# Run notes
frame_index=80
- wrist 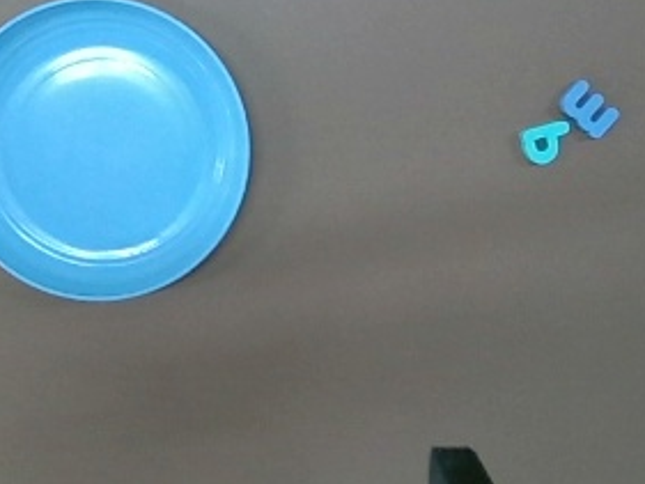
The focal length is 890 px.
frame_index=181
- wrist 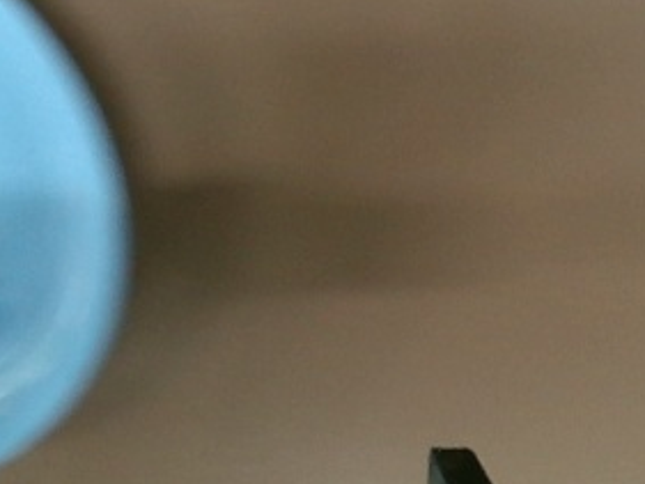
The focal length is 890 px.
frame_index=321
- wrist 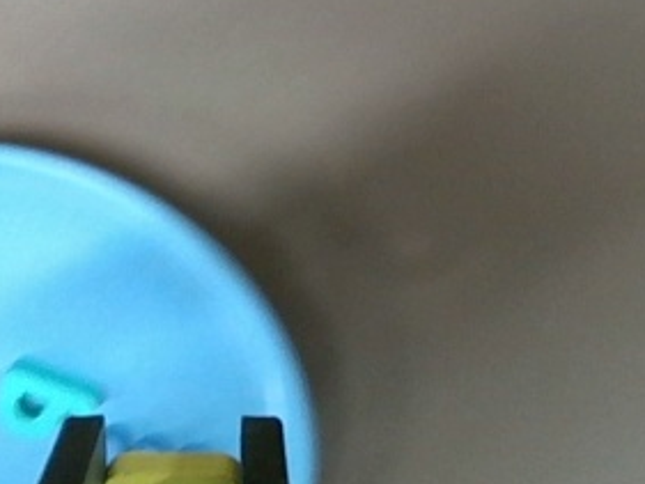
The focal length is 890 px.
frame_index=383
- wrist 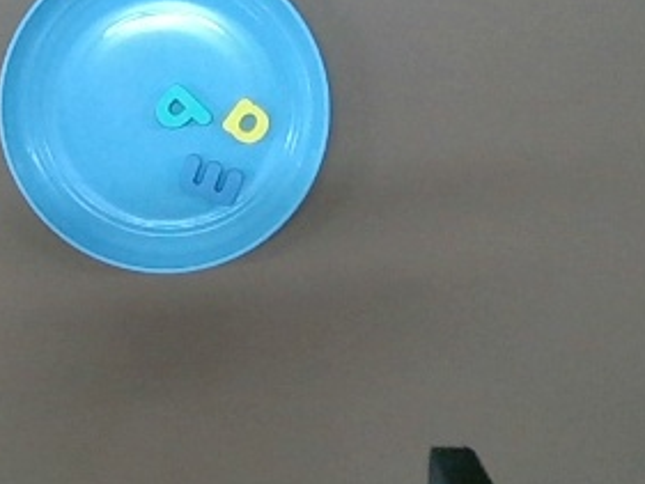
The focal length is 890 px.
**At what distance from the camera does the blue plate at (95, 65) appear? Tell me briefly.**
525 mm or so.

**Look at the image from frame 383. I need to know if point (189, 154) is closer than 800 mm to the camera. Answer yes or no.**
yes

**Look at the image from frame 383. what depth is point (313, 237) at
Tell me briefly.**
Its depth is about 572 mm.

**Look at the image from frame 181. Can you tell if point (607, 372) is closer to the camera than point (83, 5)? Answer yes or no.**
no

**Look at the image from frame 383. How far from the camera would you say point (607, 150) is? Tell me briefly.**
Approximately 577 mm.

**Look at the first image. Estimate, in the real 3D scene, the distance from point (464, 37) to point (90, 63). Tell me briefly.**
It comes to 247 mm.

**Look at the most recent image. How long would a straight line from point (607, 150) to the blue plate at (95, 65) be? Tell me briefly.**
They're about 324 mm apart.

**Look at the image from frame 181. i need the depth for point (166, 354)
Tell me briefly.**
The camera is 284 mm from point (166, 354).

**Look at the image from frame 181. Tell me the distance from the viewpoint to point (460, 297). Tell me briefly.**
Close to 280 mm.

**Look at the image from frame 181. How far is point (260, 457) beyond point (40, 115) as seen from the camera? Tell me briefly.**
Estimated 80 mm.

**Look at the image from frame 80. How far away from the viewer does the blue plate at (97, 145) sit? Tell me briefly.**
About 575 mm from the camera.

